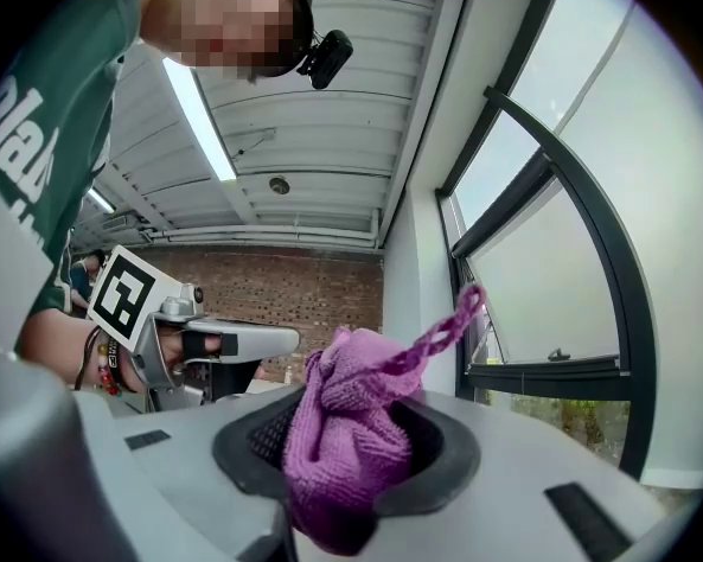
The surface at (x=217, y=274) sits 217 centimetres from the camera.
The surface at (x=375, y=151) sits 142 centimetres from the camera.
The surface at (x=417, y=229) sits 125 centimetres from the camera.
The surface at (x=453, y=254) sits 112 centimetres from the camera.
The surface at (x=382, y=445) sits 6 centimetres from the camera.
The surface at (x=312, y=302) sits 211 centimetres from the camera.
